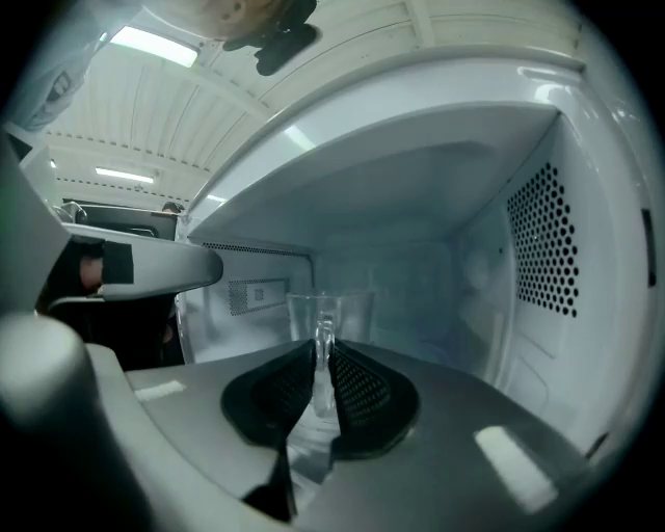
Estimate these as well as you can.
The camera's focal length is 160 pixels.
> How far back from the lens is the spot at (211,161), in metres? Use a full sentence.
From the viewpoint of this photo, the spot at (211,161) is 2.153 m away.
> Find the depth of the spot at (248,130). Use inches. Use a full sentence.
The camera is separated from the spot at (248,130) by 66.5 in.
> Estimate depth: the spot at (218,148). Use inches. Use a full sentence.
The spot at (218,148) sits 74.1 in from the camera.
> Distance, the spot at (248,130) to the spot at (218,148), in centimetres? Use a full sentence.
As the crow flies, the spot at (248,130) to the spot at (218,148) is 67.7 cm.
